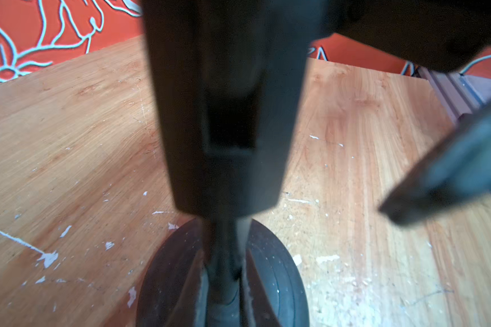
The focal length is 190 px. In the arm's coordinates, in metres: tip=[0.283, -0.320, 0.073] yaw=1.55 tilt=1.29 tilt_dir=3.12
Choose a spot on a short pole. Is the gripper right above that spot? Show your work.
Short pole: at (224, 245)
Going straight down, the gripper lands at: (223, 293)
Offset right in the picture ≈ 0.000 m
Offset up in the picture ≈ -0.010 m, ignoring height (the point only appears above the landing spot because of the viewpoint)
Picture right, in the arm's axes = (cos(yaw), sin(yaw)) = (cos(1.55), sin(1.55)) = (0.021, 1.000)
Picture up, in the arm's axes = (-sin(yaw), cos(yaw)) = (-1.000, 0.021)
Move = offset right × picture right + offset up × picture up = 0.000 × (0.021, 1.000) + (-0.010) × (-1.000, 0.021) = (0.010, 0.000) m
New position = tip + move = (0.283, -0.320) + (0.010, 0.000) = (0.293, -0.320) m
Length of the move = √(0.010² + 0.000²) = 0.010 m
Lined up (within 0.02 m)? 0.010 < 0.02, so yes
